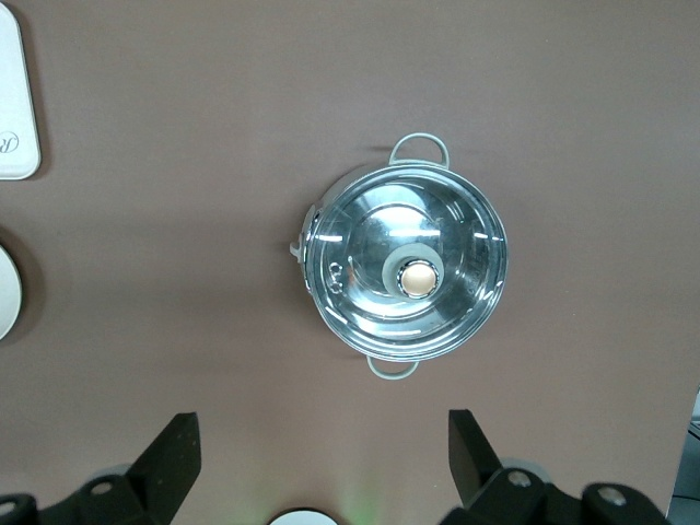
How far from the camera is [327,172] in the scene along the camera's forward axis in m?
0.601

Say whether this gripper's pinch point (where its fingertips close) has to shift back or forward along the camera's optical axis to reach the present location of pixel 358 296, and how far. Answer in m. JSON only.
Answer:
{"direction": "forward", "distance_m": 0.405}

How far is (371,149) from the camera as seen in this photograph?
23.54 inches

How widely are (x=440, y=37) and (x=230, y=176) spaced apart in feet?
1.134

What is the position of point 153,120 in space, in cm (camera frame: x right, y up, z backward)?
(-27.0, 19.5, -57.0)

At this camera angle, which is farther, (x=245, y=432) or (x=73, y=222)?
(x=245, y=432)

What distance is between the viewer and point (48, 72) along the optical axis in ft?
1.798

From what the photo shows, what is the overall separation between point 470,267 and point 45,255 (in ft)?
1.957

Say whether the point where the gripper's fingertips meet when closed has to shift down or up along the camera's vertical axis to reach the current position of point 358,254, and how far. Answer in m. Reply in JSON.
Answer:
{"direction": "up", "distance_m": 0.073}

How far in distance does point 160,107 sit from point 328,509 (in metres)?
0.686

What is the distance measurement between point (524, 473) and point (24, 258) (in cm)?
71.2

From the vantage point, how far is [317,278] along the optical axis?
1.693 ft

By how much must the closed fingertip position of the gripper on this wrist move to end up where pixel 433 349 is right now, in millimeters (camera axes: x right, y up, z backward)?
(114, -49, -374)

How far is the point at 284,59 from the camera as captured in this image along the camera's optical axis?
1.852 feet

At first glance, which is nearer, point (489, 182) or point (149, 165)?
point (149, 165)

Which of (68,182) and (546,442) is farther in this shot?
(546,442)

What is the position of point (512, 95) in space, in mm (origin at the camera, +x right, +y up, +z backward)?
(226, 238, -595)

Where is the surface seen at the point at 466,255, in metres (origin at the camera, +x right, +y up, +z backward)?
(0.152, 0.012, -0.565)

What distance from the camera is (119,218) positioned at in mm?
595

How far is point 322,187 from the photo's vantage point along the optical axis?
60.5 cm

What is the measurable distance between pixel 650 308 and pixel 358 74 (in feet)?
1.934

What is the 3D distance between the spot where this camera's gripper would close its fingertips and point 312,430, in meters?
0.567

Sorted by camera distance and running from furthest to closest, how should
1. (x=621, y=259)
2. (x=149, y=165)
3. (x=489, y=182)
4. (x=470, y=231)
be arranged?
(x=621, y=259) > (x=489, y=182) > (x=149, y=165) > (x=470, y=231)

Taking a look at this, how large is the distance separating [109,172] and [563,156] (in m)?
0.648

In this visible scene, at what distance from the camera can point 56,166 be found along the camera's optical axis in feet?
1.883

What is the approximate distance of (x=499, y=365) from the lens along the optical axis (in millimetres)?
685

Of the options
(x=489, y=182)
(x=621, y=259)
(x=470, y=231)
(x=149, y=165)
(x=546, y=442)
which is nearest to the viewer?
(x=470, y=231)
